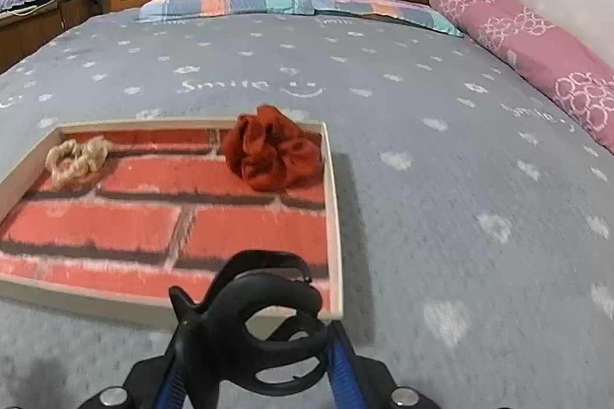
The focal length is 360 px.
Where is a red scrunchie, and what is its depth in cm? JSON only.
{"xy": [267, 149], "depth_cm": 31.5}
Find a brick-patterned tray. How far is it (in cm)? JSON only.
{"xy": [103, 246], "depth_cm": 27.9}
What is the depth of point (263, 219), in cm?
30.0
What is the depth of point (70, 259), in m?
0.269
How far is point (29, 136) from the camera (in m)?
0.454
